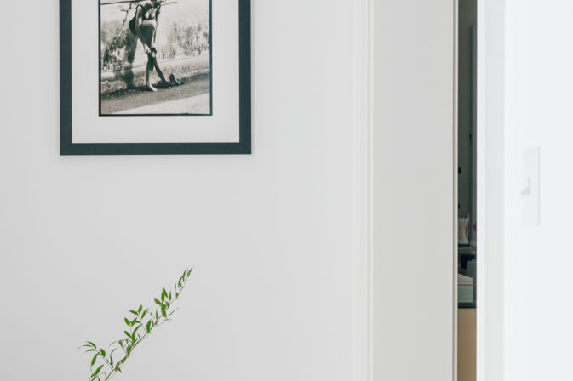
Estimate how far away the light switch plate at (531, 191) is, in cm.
154.5
